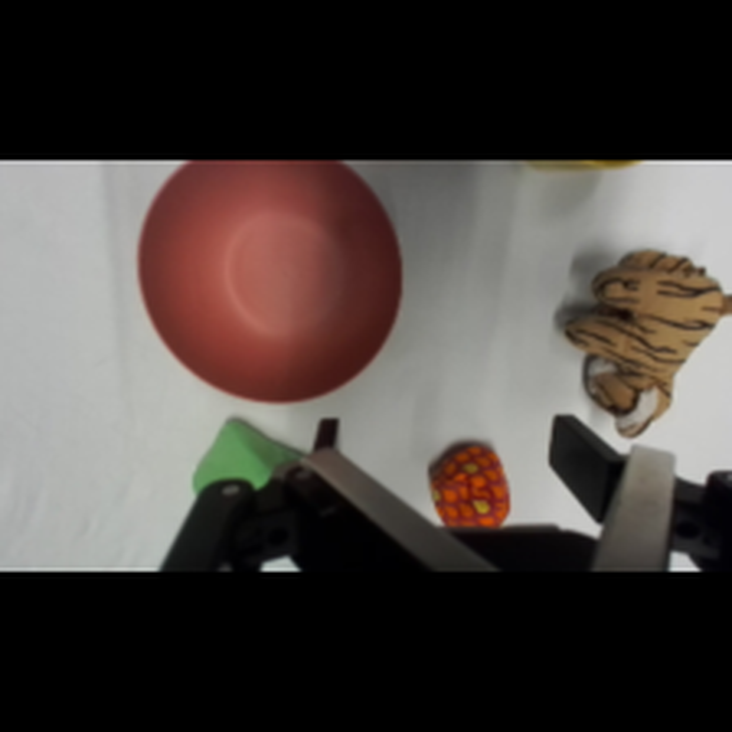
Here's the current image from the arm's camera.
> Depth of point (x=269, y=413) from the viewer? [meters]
0.350
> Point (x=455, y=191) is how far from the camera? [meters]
0.304
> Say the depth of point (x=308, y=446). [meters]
0.360
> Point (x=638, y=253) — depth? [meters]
0.311
